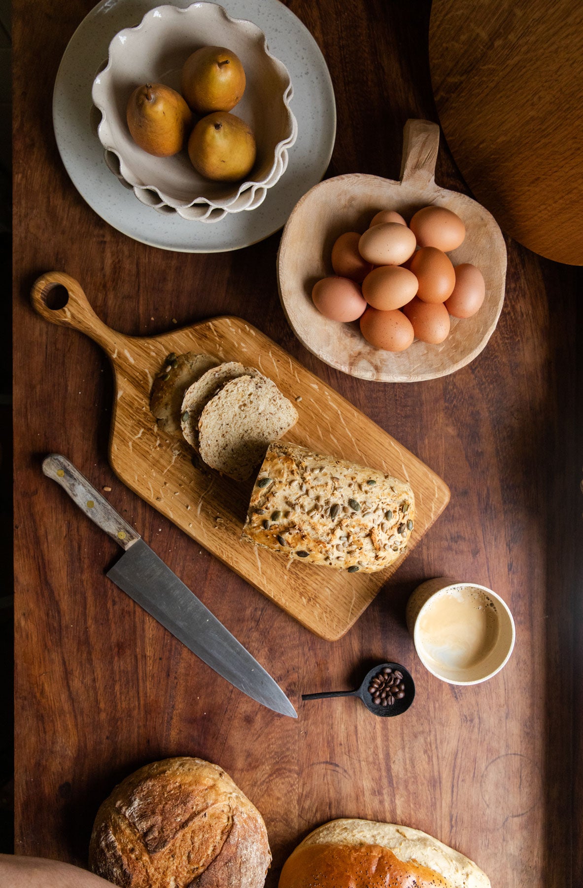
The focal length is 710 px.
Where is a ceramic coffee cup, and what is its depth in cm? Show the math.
Pixel: (460, 630)
Edge pixels: (415, 589), (501, 668)
Apparent size = sqrt((501 - 415)^2 + (668 - 589)^2) = 117 px
Actual size ≈ 11.0 cm
Depth = focal length * actual size / apparent size = 710 * 11.0 / 117 = 66.8 cm
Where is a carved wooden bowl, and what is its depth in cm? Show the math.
Pixel: (356, 216)
Edge pixels: (381, 381), (409, 120)
Apparent size = sqrt((409 - 381)^2 + (381 - 120)^2) = 262 px
Actual size ≈ 23.4 cm
Depth = focal length * actual size / apparent size = 710 * 23.4 / 262 = 63.4 cm
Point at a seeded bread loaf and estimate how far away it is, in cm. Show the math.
Pixel: (329, 510)
Edge pixels: (253, 490), (411, 531)
Apparent size = sqrt((411 - 253)^2 + (531 - 490)^2) = 163 px
Actual size ≈ 14.1 cm
Depth = focal length * actual size / apparent size = 710 * 14.1 / 163 = 61.4 cm
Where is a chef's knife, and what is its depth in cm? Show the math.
Pixel: (169, 595)
Edge pixels: (44, 460), (293, 718)
Apparent size = sqrt((293 - 44)^2 + (718 - 460)^2) = 359 px
Actual size ≈ 34.0 cm
Depth = focal length * actual size / apparent size = 710 * 34.0 / 359 = 67.2 cm
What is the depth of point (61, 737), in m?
0.68
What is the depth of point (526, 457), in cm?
71.0
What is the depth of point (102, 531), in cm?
67.8
